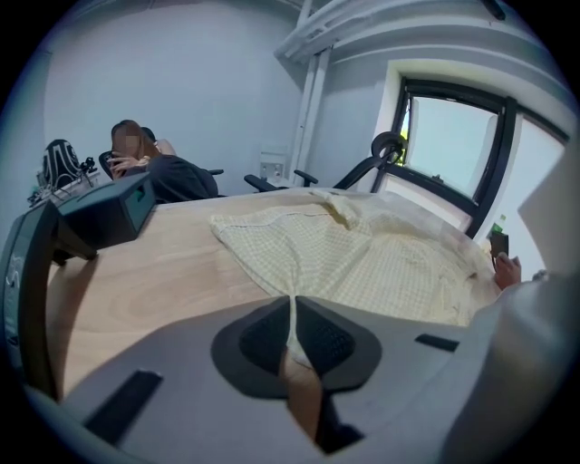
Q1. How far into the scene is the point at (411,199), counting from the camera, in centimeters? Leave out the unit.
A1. 93.9

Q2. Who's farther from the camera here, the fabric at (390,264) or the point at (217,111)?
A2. point at (217,111)

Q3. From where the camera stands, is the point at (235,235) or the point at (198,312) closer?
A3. point at (198,312)

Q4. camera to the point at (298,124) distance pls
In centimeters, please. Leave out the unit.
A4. 128.3

